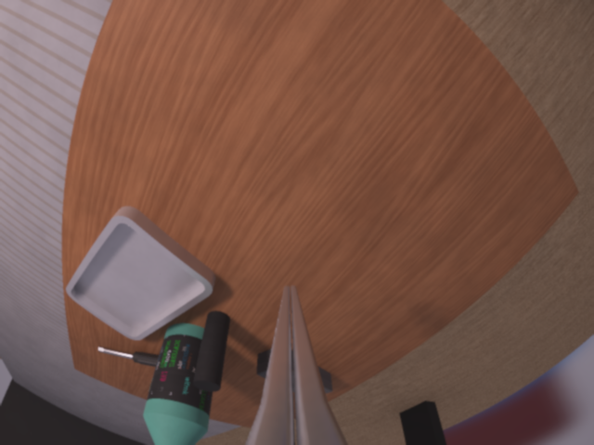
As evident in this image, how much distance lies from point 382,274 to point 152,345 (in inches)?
11.44

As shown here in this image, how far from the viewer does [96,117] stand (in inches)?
6.37

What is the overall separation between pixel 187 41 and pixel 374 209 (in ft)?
0.57

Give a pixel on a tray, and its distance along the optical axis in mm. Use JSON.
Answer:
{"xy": [138, 276], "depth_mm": 243}

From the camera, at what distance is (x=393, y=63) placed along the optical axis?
0.502 feet

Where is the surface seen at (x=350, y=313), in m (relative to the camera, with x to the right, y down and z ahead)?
(0.054, 0.092, 0.282)

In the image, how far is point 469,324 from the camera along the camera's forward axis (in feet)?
4.97

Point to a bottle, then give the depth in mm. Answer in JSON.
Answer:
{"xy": [175, 391], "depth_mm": 221}

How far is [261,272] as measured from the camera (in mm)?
245

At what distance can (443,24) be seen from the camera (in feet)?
0.45

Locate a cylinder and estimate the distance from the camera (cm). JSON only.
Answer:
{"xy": [213, 352], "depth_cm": 23.4}

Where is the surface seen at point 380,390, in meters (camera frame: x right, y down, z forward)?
(0.667, 1.337, 1.982)

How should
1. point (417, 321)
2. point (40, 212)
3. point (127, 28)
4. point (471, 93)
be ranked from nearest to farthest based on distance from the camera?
point (127, 28)
point (471, 93)
point (40, 212)
point (417, 321)

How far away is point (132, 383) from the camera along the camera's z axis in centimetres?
39.9

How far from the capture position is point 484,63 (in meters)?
0.15

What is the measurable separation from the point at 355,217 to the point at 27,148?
284 millimetres

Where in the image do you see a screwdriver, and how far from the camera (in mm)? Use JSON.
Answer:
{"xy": [135, 355], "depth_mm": 317}

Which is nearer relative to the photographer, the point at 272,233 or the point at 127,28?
the point at 127,28

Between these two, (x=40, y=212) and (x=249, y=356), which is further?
(x=249, y=356)

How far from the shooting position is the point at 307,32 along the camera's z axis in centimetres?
14.3

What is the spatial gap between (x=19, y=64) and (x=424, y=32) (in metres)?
0.29
